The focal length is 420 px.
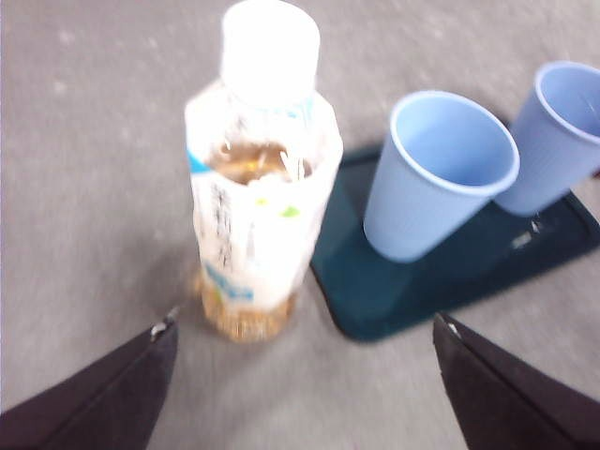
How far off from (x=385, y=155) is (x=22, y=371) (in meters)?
0.26

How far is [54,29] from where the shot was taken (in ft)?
1.40

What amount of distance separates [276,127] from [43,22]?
0.41m

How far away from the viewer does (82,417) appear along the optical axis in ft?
0.26

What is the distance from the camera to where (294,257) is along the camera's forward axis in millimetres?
201

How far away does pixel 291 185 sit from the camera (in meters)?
0.16

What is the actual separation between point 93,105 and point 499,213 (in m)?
0.38

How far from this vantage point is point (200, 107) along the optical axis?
15.5 cm

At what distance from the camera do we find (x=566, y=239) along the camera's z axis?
38.0 cm

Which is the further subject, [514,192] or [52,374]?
[514,192]

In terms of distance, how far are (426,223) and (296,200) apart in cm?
14.6

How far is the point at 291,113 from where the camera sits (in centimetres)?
15.3

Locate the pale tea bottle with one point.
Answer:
(258, 177)

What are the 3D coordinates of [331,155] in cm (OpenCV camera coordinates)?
(1.0, -2.8, 16.8)

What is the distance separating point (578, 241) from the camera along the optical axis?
1.248 feet

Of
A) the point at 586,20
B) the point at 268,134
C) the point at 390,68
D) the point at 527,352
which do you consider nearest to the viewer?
the point at 268,134

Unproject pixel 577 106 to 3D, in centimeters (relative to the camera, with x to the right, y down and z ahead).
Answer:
(22.1, -9.8, 35.0)

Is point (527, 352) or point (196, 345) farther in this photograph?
point (527, 352)
